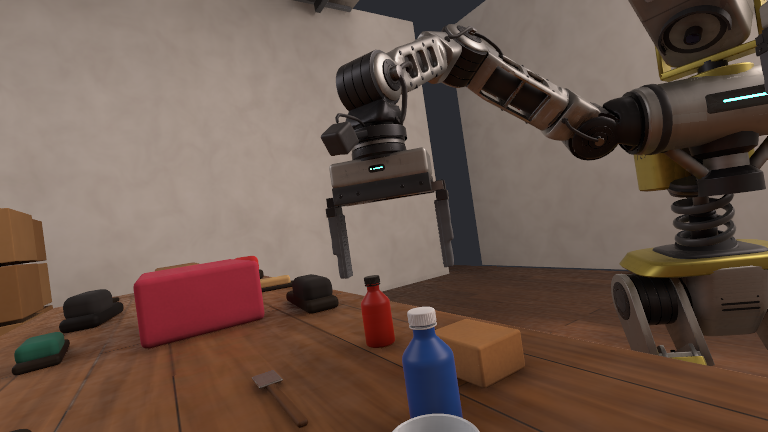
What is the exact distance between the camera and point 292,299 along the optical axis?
1085 millimetres

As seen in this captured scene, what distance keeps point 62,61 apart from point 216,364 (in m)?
4.561

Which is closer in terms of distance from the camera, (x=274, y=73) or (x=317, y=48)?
(x=274, y=73)

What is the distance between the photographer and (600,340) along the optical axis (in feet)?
8.189

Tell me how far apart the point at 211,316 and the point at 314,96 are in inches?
181.95

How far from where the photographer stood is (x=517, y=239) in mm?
5819

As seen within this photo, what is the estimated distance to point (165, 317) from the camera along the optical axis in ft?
2.781

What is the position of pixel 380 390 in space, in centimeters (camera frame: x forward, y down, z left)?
(46.5, 22.4, 0.4)

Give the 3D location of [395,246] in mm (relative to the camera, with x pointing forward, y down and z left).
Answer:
(5561, 468, -176)

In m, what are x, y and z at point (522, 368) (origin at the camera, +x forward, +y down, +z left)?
(0.469, 0.197, -0.179)

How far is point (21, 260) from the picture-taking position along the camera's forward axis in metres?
2.295

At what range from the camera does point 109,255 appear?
370.5 centimetres

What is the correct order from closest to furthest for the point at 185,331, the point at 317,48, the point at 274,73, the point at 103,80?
the point at 185,331 < the point at 103,80 < the point at 274,73 < the point at 317,48

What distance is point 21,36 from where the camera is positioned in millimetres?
3497

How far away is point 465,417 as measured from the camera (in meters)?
0.377

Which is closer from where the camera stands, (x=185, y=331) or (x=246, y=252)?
(x=185, y=331)

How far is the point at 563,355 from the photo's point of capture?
49.0cm

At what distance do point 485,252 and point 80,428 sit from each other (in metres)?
6.343

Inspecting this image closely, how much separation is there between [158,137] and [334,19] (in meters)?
2.999

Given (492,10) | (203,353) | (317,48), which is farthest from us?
(492,10)

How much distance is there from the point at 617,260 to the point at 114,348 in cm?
517.8

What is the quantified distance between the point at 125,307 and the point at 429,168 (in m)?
1.750

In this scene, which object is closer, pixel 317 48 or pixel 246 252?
pixel 246 252
